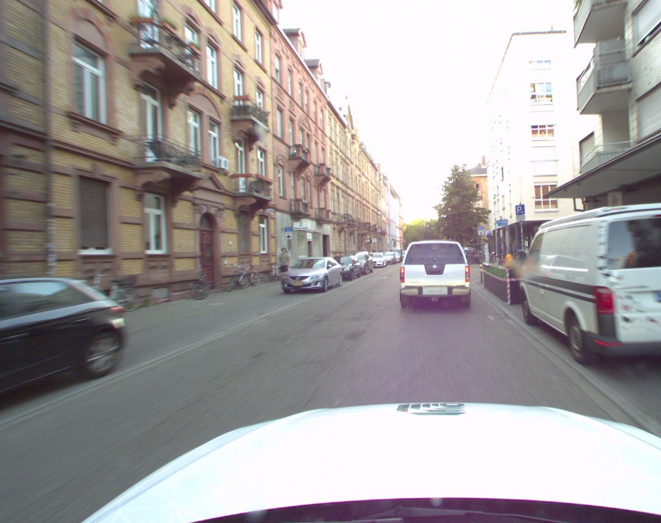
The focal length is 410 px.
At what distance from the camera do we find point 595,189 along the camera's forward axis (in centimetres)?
1432

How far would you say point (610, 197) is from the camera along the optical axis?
14115mm

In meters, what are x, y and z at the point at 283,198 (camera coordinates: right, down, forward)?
(-2.67, -3.94, 27.29)

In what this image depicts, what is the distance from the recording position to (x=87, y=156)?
1289 cm

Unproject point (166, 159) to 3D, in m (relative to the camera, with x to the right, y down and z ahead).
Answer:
(-4.93, -3.21, 14.47)

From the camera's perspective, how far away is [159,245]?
16.4 meters

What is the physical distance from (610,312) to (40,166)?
12.6 m

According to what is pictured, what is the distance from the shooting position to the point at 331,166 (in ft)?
134

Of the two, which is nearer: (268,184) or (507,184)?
(268,184)

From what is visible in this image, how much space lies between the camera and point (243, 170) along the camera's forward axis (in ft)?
73.7

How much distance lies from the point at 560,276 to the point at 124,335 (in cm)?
633

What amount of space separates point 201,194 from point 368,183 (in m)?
47.0

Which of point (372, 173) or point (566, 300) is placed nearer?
point (566, 300)

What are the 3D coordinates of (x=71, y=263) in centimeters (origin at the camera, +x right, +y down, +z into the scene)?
(-635, 0, 1241)

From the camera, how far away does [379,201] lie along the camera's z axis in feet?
252

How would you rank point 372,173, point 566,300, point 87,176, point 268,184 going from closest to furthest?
point 566,300 < point 87,176 < point 268,184 < point 372,173

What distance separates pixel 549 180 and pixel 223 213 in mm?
23495

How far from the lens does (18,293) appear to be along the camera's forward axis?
567 cm

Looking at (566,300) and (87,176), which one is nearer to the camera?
(566,300)

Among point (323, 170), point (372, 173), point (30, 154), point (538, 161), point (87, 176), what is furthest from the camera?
point (372, 173)

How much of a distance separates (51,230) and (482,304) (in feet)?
35.6

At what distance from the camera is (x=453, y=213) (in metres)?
49.6

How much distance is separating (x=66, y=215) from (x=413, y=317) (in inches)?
360
